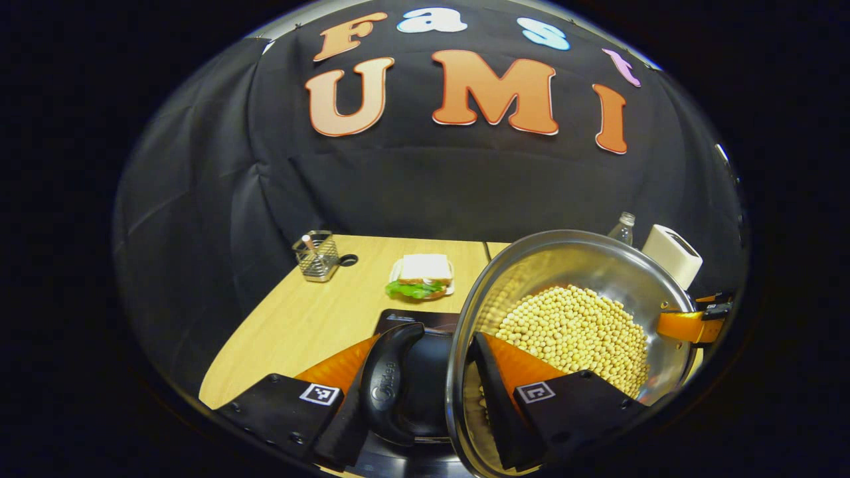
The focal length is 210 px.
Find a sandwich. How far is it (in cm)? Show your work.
Position in the image: (426, 276)
Edges: (398, 276), (452, 276)
Apparent span = 452 − 398 = 54 px
Physical span ≈ 11.0 cm
Distance = focal length × physical span / apparent span = 210 × 11.0 / 54 = 42.8 cm
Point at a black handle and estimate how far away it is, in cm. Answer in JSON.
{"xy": [382, 366], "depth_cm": 9.1}
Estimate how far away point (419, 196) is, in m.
0.644
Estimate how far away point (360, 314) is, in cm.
36.7
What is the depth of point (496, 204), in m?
0.613
